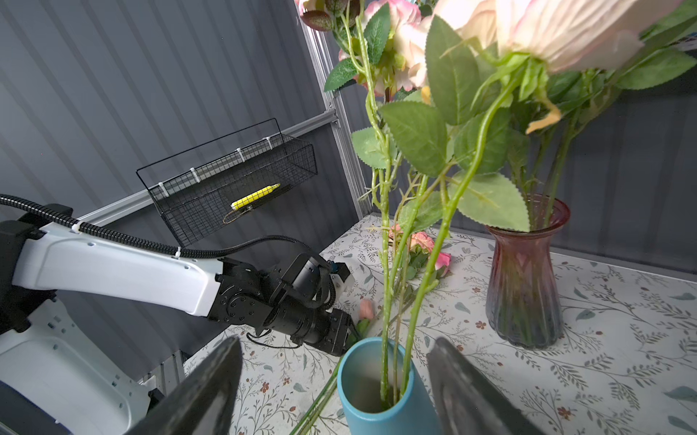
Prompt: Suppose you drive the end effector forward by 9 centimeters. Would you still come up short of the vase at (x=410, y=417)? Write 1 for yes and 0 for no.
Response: 0

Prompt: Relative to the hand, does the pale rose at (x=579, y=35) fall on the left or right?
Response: My answer: right.

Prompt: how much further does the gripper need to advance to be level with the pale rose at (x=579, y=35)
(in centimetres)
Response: That'd be 6.7 centimeters.

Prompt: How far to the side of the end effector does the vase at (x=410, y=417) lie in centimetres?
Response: Close to 5.7 centimeters to the right.

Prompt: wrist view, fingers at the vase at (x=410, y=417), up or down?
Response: Head down to aim at the vase at (x=410, y=417).

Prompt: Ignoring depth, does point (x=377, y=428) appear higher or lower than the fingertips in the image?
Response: Point (x=377, y=428) is lower in the image.

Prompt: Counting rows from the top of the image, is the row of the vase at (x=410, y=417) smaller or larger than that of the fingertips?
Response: The row number is larger for the vase at (x=410, y=417).

